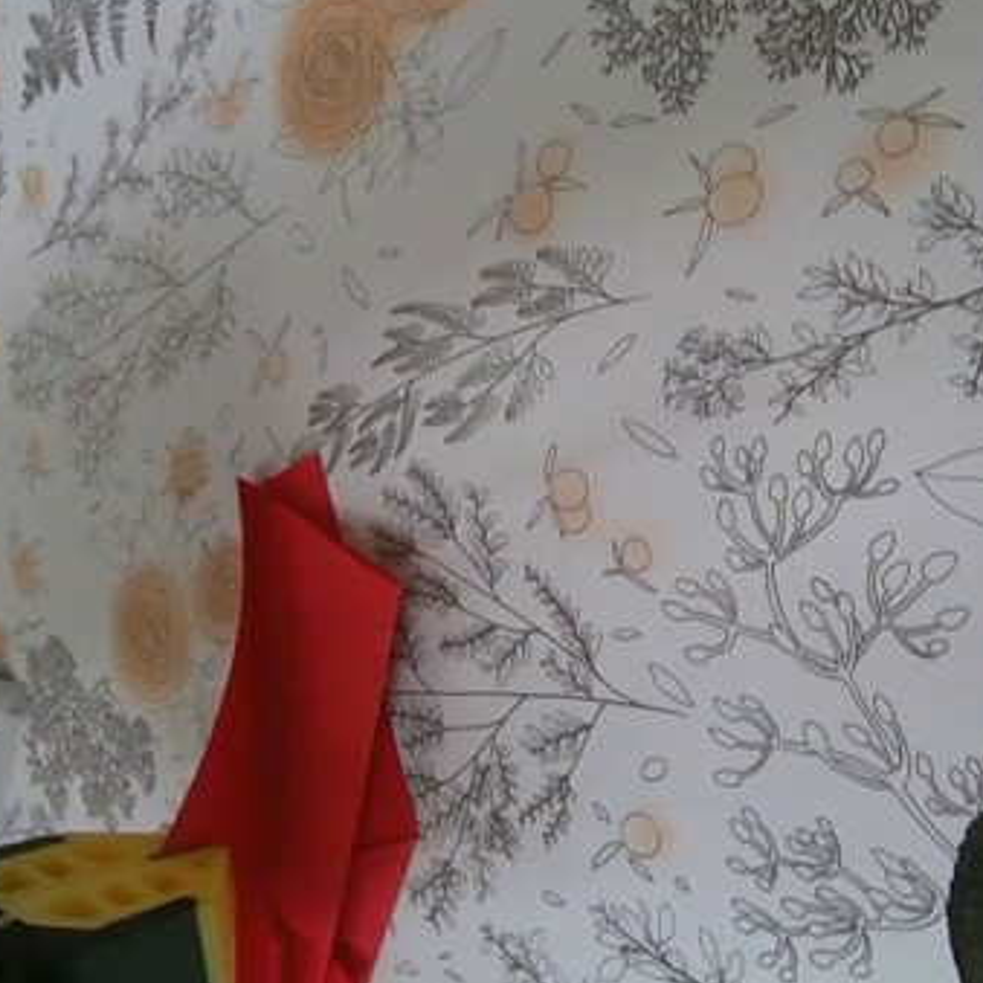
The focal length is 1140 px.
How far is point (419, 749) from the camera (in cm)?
26.4
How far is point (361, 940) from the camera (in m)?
0.272
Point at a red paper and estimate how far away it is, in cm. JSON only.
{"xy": [300, 790], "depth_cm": 27.8}
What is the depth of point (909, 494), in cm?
18.7
